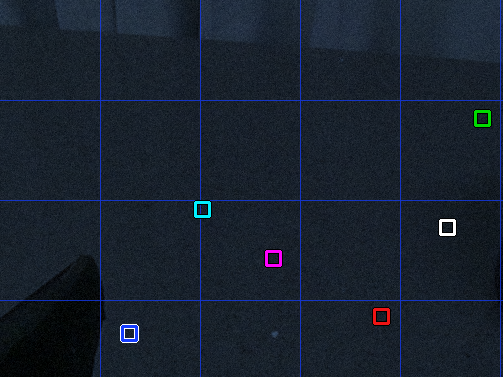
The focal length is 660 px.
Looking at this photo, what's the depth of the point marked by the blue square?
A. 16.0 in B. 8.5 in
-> A
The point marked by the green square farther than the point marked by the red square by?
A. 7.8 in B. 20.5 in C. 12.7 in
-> A
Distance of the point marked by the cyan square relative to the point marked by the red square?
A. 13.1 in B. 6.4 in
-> B
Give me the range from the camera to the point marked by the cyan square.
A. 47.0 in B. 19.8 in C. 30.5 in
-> B
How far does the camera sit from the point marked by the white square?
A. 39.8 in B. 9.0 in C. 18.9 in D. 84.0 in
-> C
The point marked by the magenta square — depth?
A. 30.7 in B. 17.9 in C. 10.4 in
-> B
